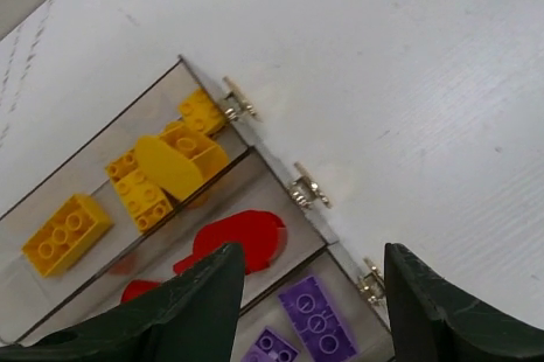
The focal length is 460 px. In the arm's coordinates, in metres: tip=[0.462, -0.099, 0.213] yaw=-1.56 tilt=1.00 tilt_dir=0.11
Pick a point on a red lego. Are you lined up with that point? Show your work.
Red lego: pixel (260, 231)
Where the gripper would land if it went straight down: (362, 250)
Offset right in the picture: about -0.067 m
Offset up in the picture: about 0.014 m
Picture right, in the arm's axes = (cos(yaw), sin(yaw)) = (cos(-1.56), sin(-1.56)) = (0.011, -1.000)
Picture up, in the arm's axes = (-sin(yaw), cos(yaw)) = (1.000, 0.011)
Move = offset right * picture right + offset up * picture up = -0.067 * (0.011, -1.000) + 0.014 * (1.000, 0.011) = (0.013, 0.067) m
Goal = tip + move = (0.462, -0.099) + (0.013, 0.067) = (0.475, -0.032) m
Distance to move = sqrt(0.013^2 + 0.067^2) = 0.068 m
Lined up (within 0.02 m)? 0.068 >= 0.02, so no
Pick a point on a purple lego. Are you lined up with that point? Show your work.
Purple lego: pixel (313, 313)
Where the gripper would land if it went straight down: (362, 250)
Offset right in the picture: about -0.033 m
Offset up in the picture: about -0.044 m
Picture right, in the arm's axes = (cos(yaw), sin(yaw)) = (cos(-1.56), sin(-1.56)) = (0.011, -1.000)
Picture up, in the arm's axes = (-sin(yaw), cos(yaw)) = (1.000, 0.011)
Move = offset right * picture right + offset up * picture up = -0.033 * (0.011, -1.000) + (-0.044) * (1.000, 0.011) = (-0.044, 0.033) m
Goal = tip + move = (0.462, -0.099) + (-0.044, 0.033) = (0.418, -0.066) m
Distance to move = sqrt((-0.044)^2 + 0.033^2) = 0.055 m
Lined up (within 0.02 m)? 0.055 >= 0.02, so no
